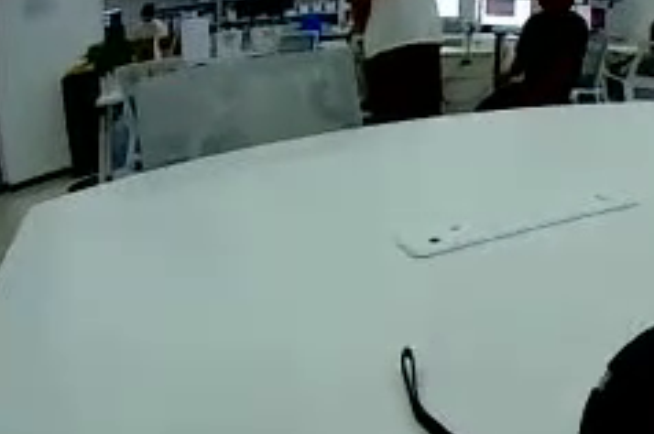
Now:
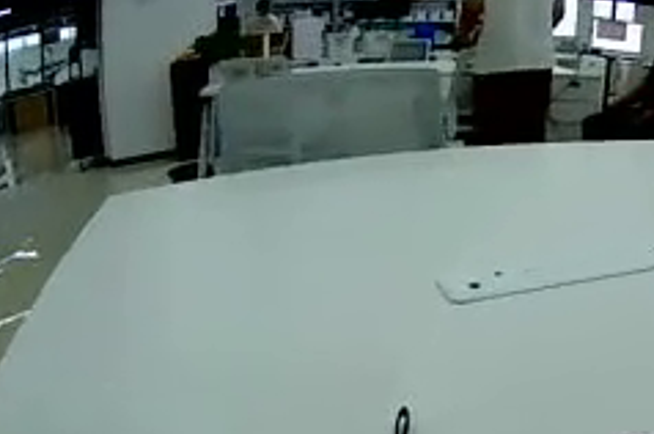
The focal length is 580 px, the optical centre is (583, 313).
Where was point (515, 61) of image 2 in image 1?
[408, 43]
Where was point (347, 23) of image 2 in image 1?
[231, 22]
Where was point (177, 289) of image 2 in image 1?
[131, 279]
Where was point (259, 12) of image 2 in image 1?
[144, 18]
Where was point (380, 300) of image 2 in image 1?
[344, 264]
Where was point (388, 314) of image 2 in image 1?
[357, 274]
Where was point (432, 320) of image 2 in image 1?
[401, 275]
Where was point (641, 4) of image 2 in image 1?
out of view
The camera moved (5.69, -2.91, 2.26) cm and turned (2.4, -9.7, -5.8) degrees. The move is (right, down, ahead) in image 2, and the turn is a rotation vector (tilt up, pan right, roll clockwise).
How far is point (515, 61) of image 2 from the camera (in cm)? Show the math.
Match in image 1: (408, 43)
Lens distortion: too large to triangulate
Depth ≈ 276.5 cm
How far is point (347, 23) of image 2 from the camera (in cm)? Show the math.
Match in image 1: (231, 22)
Lens distortion: too large to triangulate
Depth ≈ 546.1 cm
